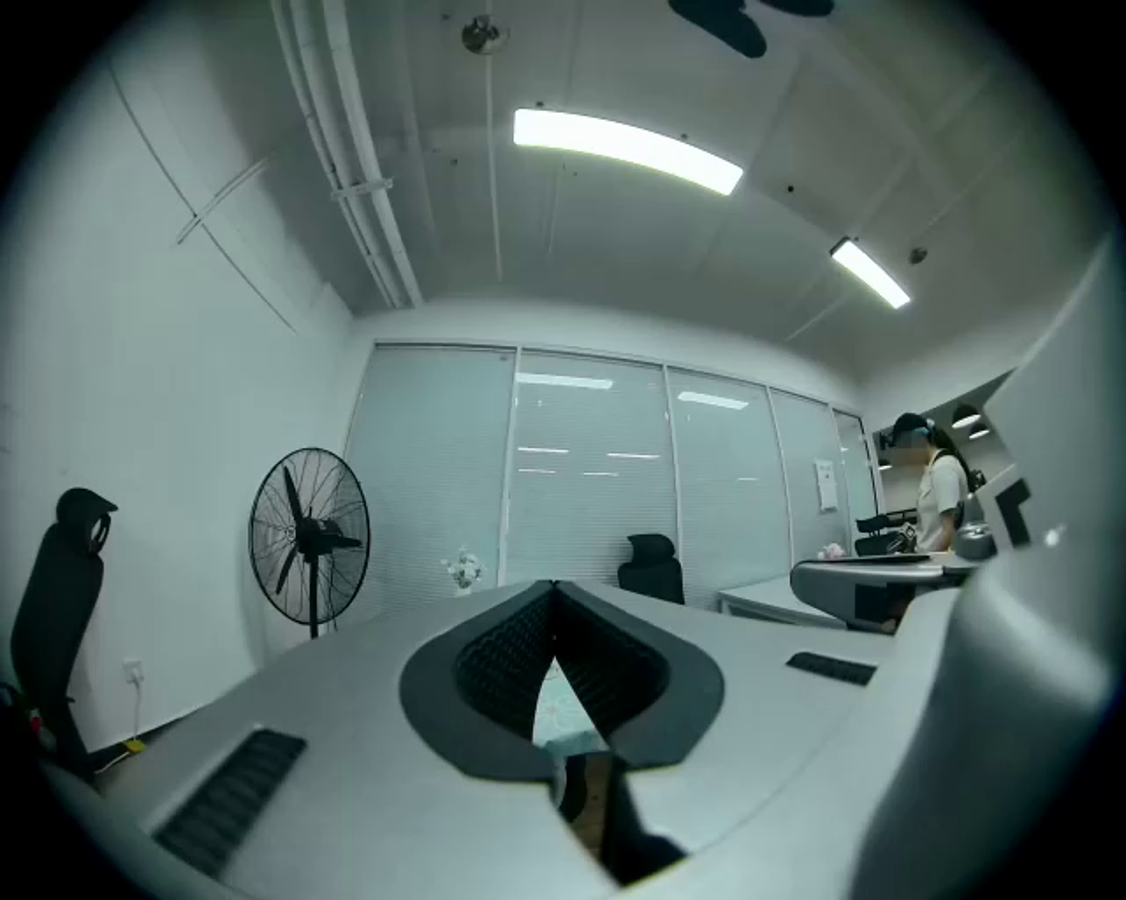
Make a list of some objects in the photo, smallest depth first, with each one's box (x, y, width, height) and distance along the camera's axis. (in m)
- white flower bouquet: [442, 547, 42, 44]; 0.838 m
- black office chair: [618, 534, 66, 71]; 1.403 m

